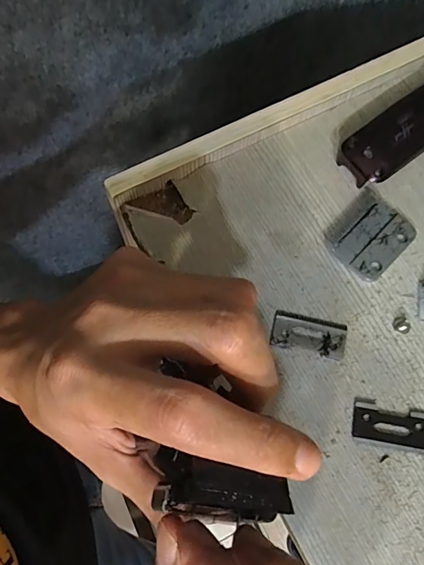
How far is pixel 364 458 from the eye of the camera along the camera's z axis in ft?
0.708

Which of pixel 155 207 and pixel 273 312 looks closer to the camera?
pixel 273 312

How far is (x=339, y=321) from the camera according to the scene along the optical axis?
0.243 meters

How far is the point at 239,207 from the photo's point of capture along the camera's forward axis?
10.60 inches

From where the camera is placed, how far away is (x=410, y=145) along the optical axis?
0.882 ft

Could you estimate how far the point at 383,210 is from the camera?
0.867ft

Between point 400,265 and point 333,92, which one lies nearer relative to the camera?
point 400,265

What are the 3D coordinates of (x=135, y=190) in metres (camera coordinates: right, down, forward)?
(-0.046, -0.052, 0.263)

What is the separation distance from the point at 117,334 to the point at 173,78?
469mm

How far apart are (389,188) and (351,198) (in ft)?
0.082

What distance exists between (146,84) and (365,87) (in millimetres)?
303

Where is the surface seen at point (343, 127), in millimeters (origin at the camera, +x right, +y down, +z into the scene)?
(83, -96, 292)

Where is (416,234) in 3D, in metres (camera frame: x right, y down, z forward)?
(0.119, -0.026, 0.261)

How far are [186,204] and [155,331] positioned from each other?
0.145m

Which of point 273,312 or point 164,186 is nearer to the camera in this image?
point 273,312

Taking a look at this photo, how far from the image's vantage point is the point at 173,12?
0.472m

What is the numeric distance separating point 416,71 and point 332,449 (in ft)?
0.824

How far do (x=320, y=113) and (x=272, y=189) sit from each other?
2.48 inches

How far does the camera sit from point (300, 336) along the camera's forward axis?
0.238 m

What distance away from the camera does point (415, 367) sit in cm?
23.4

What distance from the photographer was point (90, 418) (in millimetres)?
138
